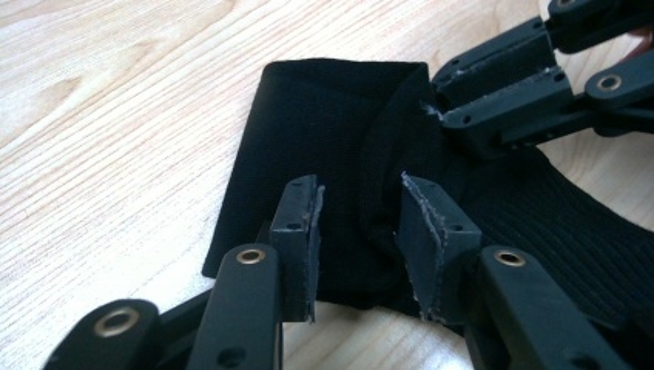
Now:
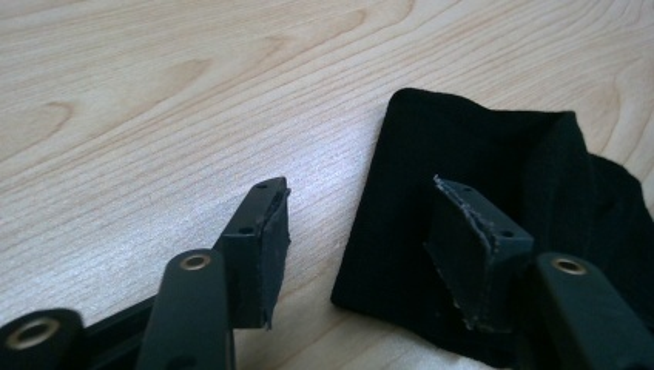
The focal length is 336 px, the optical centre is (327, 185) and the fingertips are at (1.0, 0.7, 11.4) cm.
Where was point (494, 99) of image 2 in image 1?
[367, 53]
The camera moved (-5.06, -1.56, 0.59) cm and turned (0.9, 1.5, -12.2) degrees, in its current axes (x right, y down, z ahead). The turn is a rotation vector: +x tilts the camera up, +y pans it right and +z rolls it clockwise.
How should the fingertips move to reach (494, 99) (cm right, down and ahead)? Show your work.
In image 1: (367, 53)
Lens distortion: small
Without the rotation = (367, 53) rotated by (-0.9, -1.5, 12.2) degrees = (384, 70)
Shift in x = 384 - 494 = -110 px
Pixels from centre = 384 - 327 = 57 px
Depth = (focal length · move right - pixels from centre · move ahead) / shift = (336 · (-5.06) - 57 · 0.59) / (-110) = (-1700.16 - 33.63) / (-110) = -1733.79 / (-110) = 15.8 cm
Right of the camera = (x - centre x) · depth / focal length = (494 - 327) · 15.8 / 336 = 7.9 cm
Down from the camera = (y - centre y) · depth / focal length = (99 - 185) · 15.8 / 336 = -4.0 cm
From the fingertips = (right, down, depth) - fingertips = (7.9, -4.0, 15.8) - (1.0, 0.7, 11.4) = (6.9, -4.7, 4.4) cm
Would closing now pinch that exact spot? no
